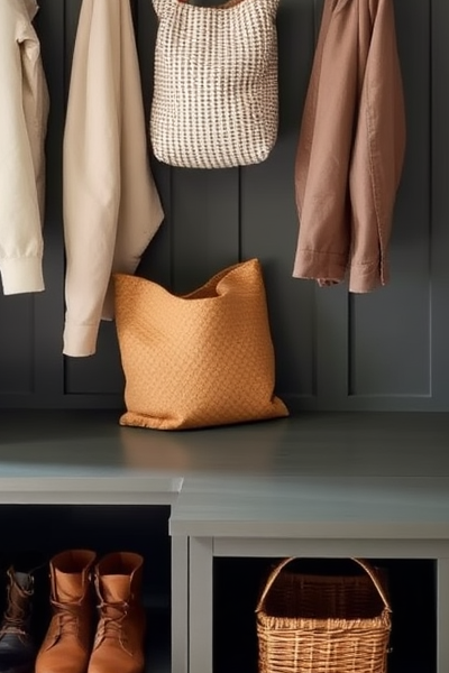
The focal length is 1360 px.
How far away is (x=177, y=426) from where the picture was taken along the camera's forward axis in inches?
111

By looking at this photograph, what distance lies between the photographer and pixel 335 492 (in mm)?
2501

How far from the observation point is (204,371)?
279 centimetres

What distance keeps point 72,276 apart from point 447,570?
0.96 m

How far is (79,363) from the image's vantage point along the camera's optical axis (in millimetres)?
3013

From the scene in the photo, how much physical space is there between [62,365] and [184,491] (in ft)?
2.02

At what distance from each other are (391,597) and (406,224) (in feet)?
2.58

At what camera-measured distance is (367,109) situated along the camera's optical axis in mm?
2644

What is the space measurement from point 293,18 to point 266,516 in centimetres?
108

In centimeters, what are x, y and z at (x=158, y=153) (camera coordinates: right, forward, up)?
(-13, 276, 37)

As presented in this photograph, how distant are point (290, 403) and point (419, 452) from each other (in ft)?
1.25

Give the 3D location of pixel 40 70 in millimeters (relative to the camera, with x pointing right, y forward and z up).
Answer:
(-381, 2802, 553)

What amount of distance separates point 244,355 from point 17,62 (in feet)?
2.47

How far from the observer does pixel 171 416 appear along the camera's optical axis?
111 inches

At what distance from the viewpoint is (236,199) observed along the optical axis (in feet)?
9.59

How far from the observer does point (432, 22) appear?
2800mm

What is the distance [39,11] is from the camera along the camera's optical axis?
2.89 m

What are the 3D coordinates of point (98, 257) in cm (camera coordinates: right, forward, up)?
(-26, 278, 16)
